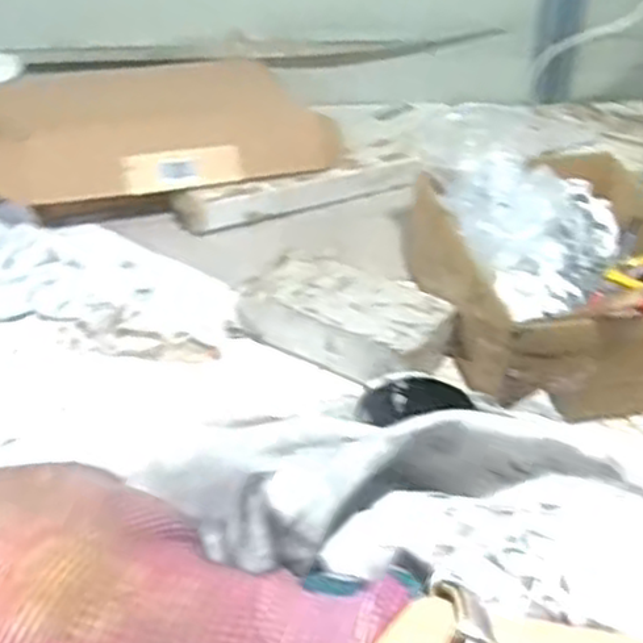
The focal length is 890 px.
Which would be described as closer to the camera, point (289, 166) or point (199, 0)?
point (289, 166)

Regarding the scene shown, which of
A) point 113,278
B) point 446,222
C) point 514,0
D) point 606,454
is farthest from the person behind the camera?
point 514,0

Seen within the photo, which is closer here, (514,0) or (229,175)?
(229,175)

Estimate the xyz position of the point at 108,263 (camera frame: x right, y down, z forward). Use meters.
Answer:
(-0.237, -0.064, 1.007)

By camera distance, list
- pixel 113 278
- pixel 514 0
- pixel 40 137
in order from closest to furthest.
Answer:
1. pixel 113 278
2. pixel 40 137
3. pixel 514 0

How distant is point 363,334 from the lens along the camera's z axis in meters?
0.86

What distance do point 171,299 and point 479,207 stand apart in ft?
1.13

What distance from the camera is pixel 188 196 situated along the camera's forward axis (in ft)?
3.68

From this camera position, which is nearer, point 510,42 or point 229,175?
point 229,175

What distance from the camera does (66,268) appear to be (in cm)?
99.9

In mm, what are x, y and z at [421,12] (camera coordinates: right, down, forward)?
(168, -518, 1490)

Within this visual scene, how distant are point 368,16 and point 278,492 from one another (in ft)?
4.67

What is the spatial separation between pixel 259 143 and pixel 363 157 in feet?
0.48

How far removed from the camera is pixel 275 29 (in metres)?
1.53

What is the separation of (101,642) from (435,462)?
3.91 inches

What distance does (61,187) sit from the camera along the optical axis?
110.6cm

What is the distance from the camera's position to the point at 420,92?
1.42 meters

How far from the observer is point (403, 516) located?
0.676ft

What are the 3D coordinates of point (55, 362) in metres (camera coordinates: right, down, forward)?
(-0.267, 0.041, 0.913)

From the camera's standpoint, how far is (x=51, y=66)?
131.3 centimetres

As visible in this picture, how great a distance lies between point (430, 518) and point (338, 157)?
101.3 centimetres

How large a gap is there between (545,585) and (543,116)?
4.206ft

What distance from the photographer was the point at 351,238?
1087mm
